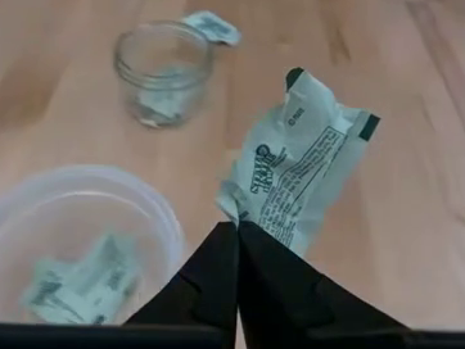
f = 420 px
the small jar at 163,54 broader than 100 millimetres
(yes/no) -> no
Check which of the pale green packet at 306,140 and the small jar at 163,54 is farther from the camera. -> the small jar
